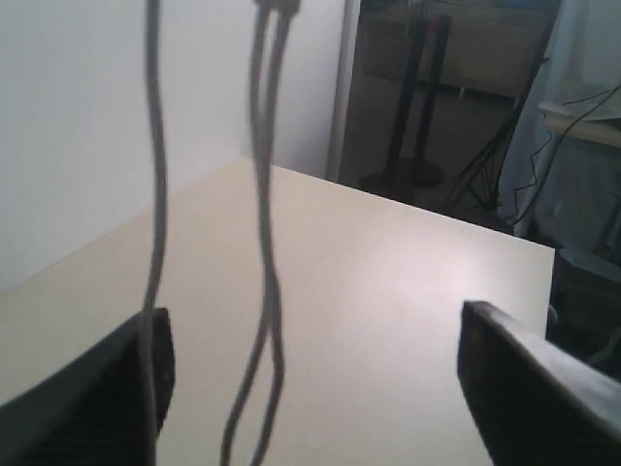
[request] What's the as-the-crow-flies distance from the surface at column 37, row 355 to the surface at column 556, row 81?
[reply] 2.18 metres.
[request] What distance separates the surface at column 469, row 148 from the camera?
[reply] 3.34 metres.
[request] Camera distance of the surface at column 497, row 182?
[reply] 2.50 metres.
